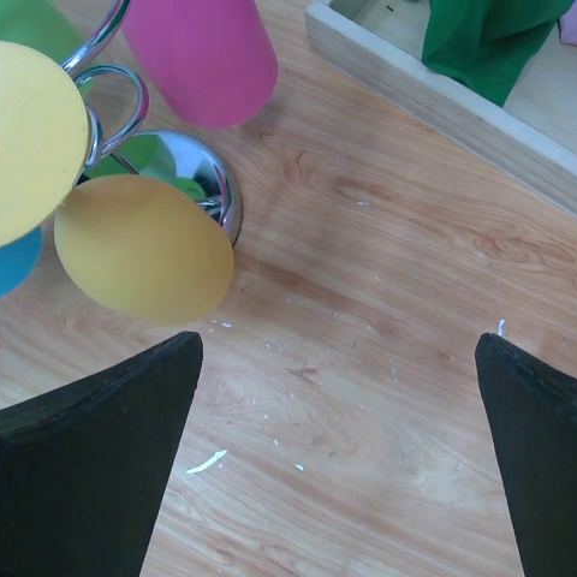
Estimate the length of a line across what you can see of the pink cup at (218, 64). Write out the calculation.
Actual size ≈ 8.3 cm
Edges: (141, 64), (277, 64)
Size in pixels = 277 - 141 = 136 px
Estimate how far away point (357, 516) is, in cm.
34.8
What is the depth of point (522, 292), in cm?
38.0
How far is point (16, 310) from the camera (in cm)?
38.8
